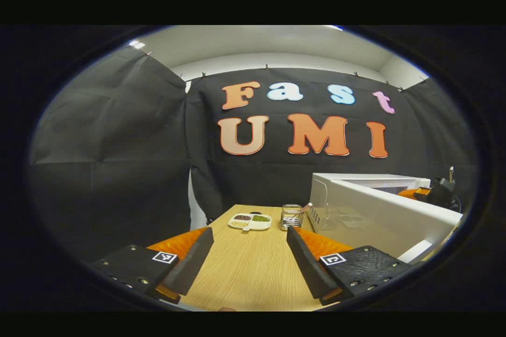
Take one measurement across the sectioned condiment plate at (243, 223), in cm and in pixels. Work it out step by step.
Actual size ≈ 16.8 cm
Opposite edges: (228, 222), (271, 222)
Apparent size = 271 − 228 = 43 px
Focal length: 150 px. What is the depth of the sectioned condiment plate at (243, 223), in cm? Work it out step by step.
Distance = focal length × actual size / apparent size = 150 × 16.8 / 43 = 58.6 cm
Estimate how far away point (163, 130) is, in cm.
79.2
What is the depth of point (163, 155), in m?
0.79
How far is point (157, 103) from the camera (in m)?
0.72
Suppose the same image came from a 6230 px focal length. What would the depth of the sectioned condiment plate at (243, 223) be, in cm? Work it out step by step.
Distance = focal length × actual size / apparent size = 6230 × 16.8 / 43 = 2434.0 cm
